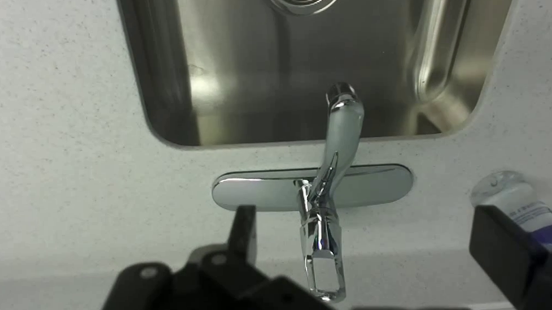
> Now determine: point (14, 18) or point (234, 121), which is farther from the camera?
point (234, 121)
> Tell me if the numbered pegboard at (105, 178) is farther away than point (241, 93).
can't see any numbered pegboard
> Find the tap. Give the pixel, then the depth in centimetres.
(321, 193), 43.1 centimetres
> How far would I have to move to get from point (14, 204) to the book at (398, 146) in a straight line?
not found
